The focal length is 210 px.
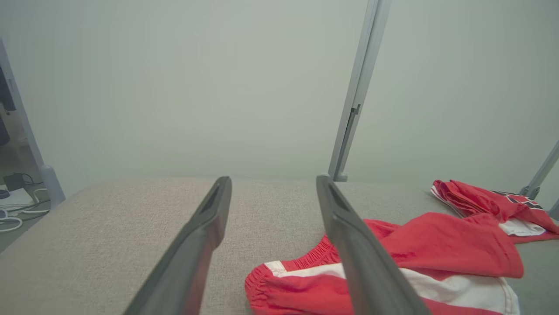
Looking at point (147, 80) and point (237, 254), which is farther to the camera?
point (147, 80)

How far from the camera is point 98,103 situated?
617 millimetres

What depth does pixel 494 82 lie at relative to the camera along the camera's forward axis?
0.730 m

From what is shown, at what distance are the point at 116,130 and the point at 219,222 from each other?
2.473 feet

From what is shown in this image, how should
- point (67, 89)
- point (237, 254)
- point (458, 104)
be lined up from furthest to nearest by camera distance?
point (458, 104), point (67, 89), point (237, 254)

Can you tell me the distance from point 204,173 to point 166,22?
1.510ft

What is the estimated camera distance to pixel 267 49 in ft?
2.025

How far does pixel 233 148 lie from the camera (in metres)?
0.732

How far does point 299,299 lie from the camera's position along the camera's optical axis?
0.622 feet

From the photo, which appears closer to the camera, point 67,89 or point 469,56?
point 67,89

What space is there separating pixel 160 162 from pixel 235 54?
1.404 ft

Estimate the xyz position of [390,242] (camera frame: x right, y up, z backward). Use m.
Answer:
(0.134, -0.106, -0.257)

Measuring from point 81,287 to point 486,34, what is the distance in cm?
112.8

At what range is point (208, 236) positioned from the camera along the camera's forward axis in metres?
0.074

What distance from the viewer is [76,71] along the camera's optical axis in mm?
571

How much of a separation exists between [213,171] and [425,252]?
0.647m

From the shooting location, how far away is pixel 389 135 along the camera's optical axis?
2.599ft

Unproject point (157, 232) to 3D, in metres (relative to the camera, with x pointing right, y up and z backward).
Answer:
(-0.170, -0.111, -0.301)

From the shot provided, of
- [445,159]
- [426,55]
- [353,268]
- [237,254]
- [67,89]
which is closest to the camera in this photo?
[353,268]

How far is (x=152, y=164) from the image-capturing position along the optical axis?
71.7cm

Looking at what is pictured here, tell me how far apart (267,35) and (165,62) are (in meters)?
0.294

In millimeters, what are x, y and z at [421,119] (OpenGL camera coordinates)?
(517, 124, -773)

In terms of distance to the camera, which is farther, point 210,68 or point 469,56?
point 469,56
